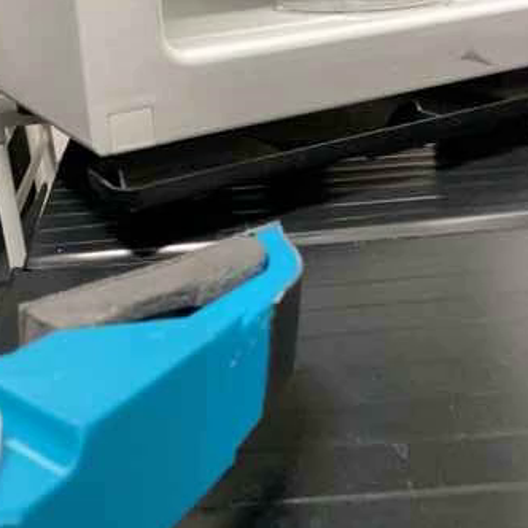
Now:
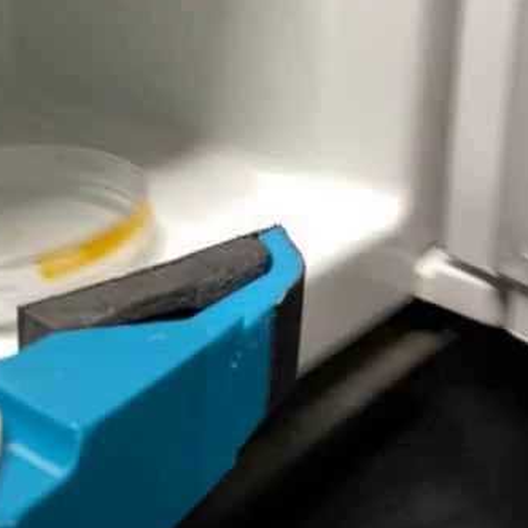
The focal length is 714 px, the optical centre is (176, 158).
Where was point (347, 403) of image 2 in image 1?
out of view
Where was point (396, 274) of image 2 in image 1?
out of view
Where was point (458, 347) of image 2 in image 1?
out of view
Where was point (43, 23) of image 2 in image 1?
out of view
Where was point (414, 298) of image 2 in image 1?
out of view
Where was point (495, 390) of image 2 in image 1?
out of view
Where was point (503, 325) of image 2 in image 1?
out of view
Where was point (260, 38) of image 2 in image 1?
out of view
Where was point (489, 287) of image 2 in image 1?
out of view
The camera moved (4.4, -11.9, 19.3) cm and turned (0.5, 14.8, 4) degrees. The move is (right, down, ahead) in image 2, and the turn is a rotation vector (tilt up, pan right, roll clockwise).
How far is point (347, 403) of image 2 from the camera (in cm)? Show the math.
Same point in image 1: out of view, so can't triangulate
Depth ≈ 22.0 cm
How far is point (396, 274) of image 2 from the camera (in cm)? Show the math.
Same point in image 1: out of view, so can't triangulate
Depth ≈ 24.1 cm
